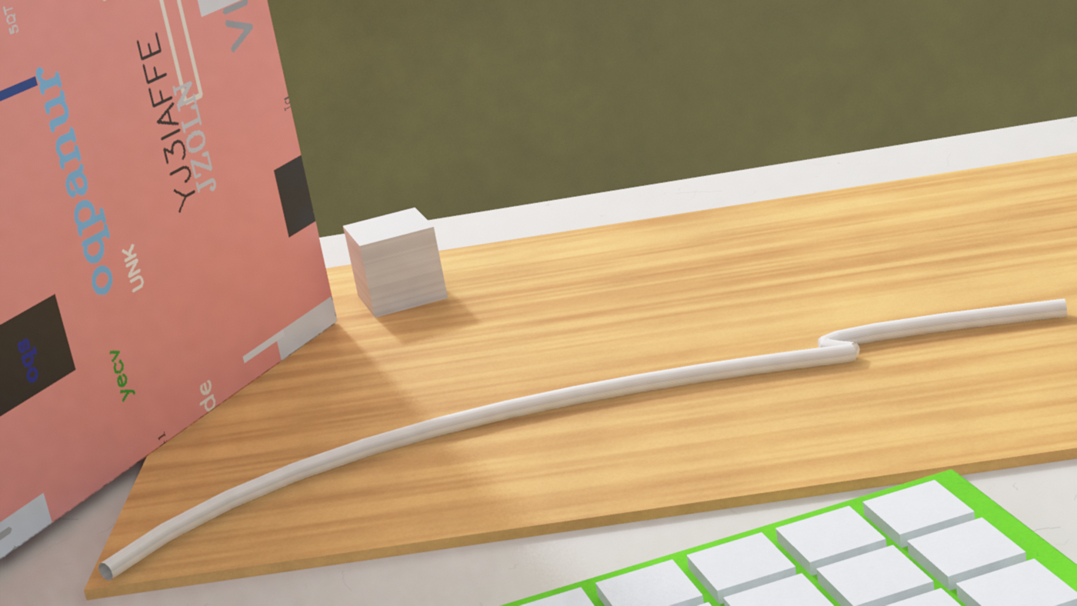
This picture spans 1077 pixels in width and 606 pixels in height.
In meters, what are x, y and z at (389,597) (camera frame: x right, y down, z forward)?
(-0.032, 0.064, 0.409)

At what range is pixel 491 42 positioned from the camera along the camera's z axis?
98.3 cm

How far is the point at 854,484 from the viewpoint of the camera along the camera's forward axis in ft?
1.374

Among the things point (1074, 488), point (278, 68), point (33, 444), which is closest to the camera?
point (1074, 488)

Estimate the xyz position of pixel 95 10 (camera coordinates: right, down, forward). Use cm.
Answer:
(-11.1, -7.3, 47.3)

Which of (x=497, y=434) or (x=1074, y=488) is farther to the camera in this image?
(x=497, y=434)

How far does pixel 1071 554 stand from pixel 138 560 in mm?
208

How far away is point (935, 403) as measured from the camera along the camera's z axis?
0.447m

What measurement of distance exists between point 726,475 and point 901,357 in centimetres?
7.1

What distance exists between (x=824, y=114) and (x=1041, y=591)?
0.681 meters

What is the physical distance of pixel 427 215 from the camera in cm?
101.7

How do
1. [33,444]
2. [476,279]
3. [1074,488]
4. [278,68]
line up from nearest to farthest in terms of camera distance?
[1074,488], [33,444], [278,68], [476,279]

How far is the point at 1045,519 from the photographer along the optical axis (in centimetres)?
39.4

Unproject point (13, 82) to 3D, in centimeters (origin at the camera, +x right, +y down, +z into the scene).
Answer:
(-12.5, -5.2, 45.0)

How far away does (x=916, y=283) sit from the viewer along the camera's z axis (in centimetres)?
51.9

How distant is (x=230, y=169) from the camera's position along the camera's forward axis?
0.520 meters

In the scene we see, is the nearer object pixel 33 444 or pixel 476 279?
pixel 33 444

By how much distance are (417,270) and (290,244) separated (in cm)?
4.1

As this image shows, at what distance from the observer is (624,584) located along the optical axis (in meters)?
0.363

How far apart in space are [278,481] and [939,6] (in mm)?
615

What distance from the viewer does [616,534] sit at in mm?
419

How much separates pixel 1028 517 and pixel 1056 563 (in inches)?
1.81
